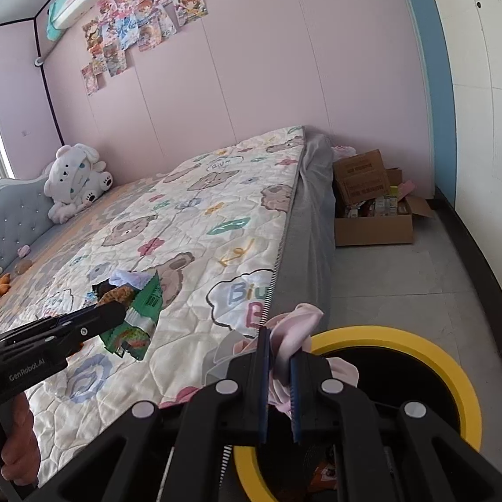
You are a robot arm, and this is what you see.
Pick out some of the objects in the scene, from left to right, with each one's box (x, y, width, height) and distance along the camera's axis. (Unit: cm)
- white teddy bear: [44, 143, 69, 81]; 168.5 cm
- anime poster: [81, 63, 17, 33]; 139.5 cm
- cardboard box: [333, 150, 57, 54]; 133.3 cm
- cardboard box: [335, 168, 98, 79]; 133.2 cm

